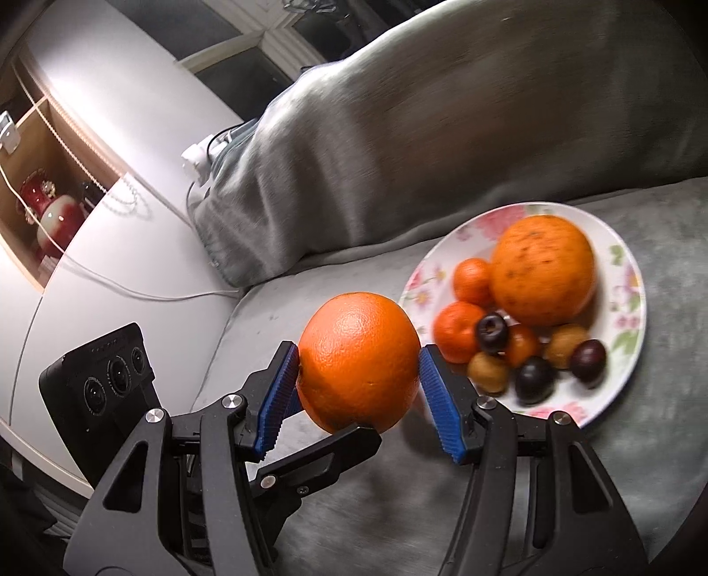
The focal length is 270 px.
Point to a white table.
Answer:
(115, 248)

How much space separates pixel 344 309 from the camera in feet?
0.414

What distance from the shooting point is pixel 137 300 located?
39.6 cm

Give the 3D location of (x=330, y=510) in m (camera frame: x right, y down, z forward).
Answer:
(-0.020, 0.182, 0.157)

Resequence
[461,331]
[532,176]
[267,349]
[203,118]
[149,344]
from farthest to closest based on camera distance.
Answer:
[203,118] → [149,344] → [267,349] → [532,176] → [461,331]

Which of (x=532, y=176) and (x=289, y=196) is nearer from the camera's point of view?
(x=532, y=176)

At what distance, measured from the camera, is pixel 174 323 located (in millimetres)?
447

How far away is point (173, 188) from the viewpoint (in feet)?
1.494

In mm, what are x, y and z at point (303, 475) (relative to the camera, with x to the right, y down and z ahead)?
(-20, 76, 85)

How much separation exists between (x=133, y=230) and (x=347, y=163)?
0.455 m

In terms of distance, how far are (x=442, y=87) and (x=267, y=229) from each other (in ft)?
0.954

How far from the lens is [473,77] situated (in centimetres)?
14.0

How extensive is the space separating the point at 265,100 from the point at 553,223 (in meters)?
0.934

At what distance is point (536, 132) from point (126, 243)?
62.9 centimetres

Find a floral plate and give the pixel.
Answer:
(624, 284)

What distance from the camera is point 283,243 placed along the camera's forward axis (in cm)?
36.9

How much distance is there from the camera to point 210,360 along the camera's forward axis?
1.606ft

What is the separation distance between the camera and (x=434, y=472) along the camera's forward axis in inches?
5.46

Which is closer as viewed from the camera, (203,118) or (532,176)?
(532,176)

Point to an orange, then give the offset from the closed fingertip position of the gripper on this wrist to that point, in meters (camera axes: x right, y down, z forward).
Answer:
(359, 360), offset (0.001, -0.004, -0.021)
